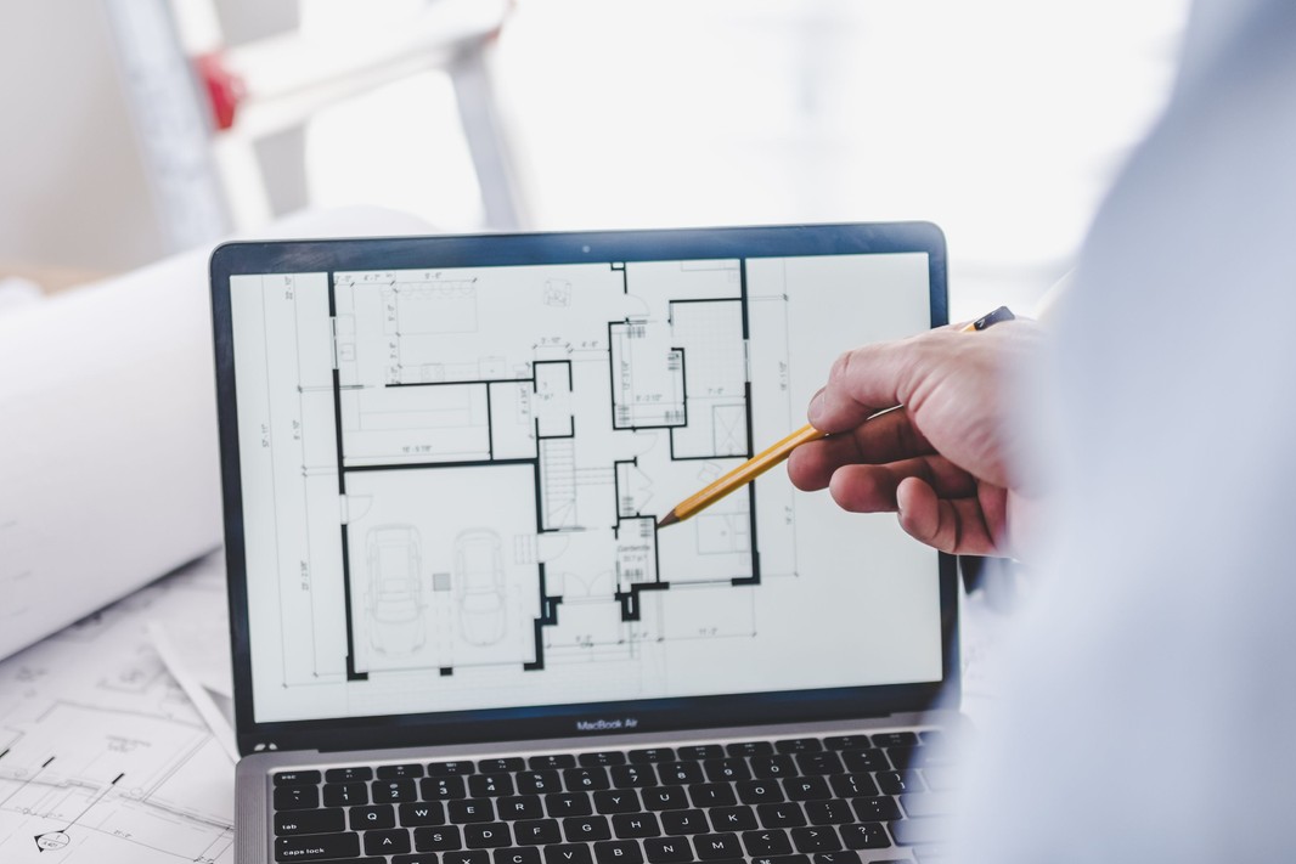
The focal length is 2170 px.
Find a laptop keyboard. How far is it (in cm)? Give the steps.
Position in the image: (602, 824)
Opposite edges: (270, 847), (942, 796)
Apparent size = √((942 − 270)² + (847 − 796)²) = 674 px
Actual size ≈ 26.8 cm
Distance from the camera = focal length × actual size ÷ apparent size = 2170 × 26.8 ÷ 674 = 86.3 cm
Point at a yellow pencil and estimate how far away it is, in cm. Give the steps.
Position in the image: (779, 451)
Opposite edges: (658, 525), (1008, 311)
Apparent size = √((1008 − 658)² + (525 − 311)²) = 410 px
Actual size ≈ 17.3 cm
Distance from the camera = focal length × actual size ÷ apparent size = 2170 × 17.3 ÷ 410 = 91.6 cm
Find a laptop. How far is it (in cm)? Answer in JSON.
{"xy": [562, 644], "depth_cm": 93.2}
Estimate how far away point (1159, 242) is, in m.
0.418
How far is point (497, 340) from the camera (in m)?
0.931
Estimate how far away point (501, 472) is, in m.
0.930
